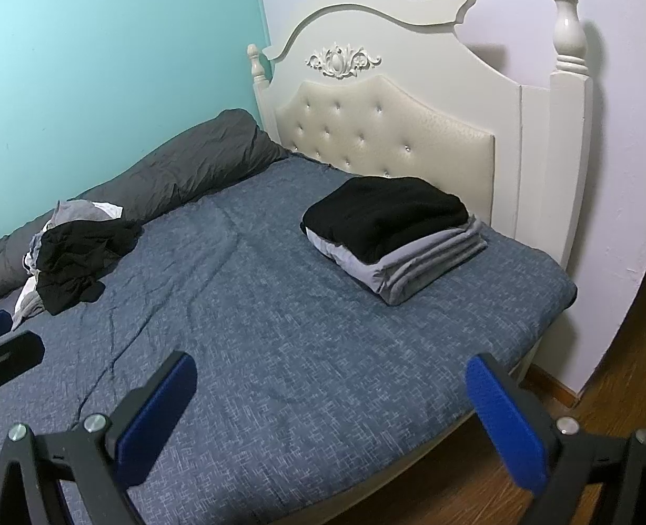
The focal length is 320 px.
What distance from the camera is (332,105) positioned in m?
0.967

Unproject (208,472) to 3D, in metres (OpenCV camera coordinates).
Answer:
(-0.159, 0.284, 0.353)

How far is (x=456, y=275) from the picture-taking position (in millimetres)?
553

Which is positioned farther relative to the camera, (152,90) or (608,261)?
(152,90)

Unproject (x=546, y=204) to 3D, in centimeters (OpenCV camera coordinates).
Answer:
(42.6, -11.1, 50.3)

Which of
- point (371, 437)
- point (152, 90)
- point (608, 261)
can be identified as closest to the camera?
point (371, 437)

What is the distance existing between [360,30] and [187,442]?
3.253 feet

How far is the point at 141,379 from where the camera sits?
53.2cm

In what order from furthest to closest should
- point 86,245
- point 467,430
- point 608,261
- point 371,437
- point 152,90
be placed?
point 152,90 → point 86,245 → point 467,430 → point 608,261 → point 371,437

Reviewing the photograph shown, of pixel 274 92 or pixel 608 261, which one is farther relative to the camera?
pixel 274 92

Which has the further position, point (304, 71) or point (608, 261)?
point (304, 71)

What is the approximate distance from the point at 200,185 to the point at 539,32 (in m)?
1.212

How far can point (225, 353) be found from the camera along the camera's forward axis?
1.815 feet

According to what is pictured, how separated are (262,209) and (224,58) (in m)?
0.889

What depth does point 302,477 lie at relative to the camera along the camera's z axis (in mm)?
339

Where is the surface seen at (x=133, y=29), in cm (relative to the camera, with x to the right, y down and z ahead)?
(-86.6, -105.2, 98.2)

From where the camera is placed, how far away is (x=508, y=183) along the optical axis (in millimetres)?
585

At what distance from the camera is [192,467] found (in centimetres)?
35.9

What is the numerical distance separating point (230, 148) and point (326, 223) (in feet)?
2.511

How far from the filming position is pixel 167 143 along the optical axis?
48.83 inches

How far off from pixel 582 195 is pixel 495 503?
735 mm

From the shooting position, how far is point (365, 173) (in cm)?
99.0

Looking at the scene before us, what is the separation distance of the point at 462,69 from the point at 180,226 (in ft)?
3.255
